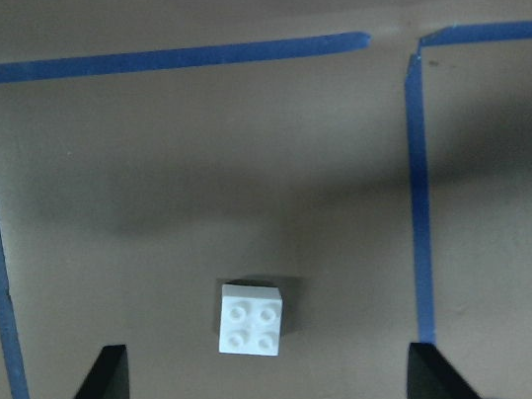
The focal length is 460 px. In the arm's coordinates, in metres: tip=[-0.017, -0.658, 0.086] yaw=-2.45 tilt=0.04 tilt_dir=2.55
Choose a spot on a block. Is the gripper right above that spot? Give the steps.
Block: pixel (250, 308)
Spot straight below the gripper: (255, 268)
Error right in the image ≈ -0.003 m
Error up in the image ≈ -0.017 m
Image right, in the arm's axes = (cos(yaw), sin(yaw)) = (cos(-2.45), sin(-2.45)) = (-0.770, -0.638)
Image up, in the arm's axes = (-sin(yaw), cos(yaw)) = (0.638, -0.770)
Move = error right · image right + error up · image up = -0.003 · (-0.770, -0.638) + (-0.017) · (0.638, -0.770) = (-0.009, 0.015) m
Goal = tip + move = (-0.017, -0.658) + (-0.009, 0.015) = (-0.026, -0.643) m
Length of the move = √((-0.009)² + 0.015²) = 0.017 m
Lined up (within 0.02 m)? 0.017 < 0.02, so yes
